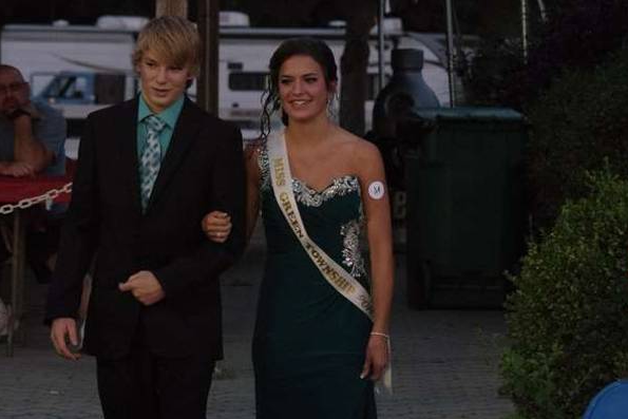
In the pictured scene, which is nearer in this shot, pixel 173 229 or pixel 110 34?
pixel 173 229

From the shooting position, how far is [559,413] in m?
6.04

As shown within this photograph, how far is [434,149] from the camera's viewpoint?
41.0ft

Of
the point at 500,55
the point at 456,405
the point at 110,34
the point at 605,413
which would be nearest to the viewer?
the point at 605,413

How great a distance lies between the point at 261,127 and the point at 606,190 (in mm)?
1192

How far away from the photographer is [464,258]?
1239 cm

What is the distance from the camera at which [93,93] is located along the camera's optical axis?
34.6 metres

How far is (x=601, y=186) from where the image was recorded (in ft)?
20.1

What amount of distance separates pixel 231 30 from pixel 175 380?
29.5 m

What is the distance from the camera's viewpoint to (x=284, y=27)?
3687 centimetres

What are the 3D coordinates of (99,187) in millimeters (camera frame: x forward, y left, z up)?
(5212, 601, 62)

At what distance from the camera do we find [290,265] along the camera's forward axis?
5375 millimetres

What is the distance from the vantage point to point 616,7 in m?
14.2

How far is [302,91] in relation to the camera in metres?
5.41

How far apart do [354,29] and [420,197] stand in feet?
40.2

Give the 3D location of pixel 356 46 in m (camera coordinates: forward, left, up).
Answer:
(24.91, -0.57, 2.18)

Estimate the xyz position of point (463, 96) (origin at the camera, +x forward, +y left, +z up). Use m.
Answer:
(17.60, -1.42, 1.07)

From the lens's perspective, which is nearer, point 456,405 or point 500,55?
point 456,405

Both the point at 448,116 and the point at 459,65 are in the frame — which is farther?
the point at 459,65

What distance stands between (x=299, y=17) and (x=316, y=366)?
63.3 ft

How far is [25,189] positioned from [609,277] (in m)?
4.90

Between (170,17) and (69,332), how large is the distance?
3.06 feet

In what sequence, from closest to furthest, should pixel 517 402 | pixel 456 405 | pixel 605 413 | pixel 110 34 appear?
pixel 605 413 < pixel 517 402 < pixel 456 405 < pixel 110 34
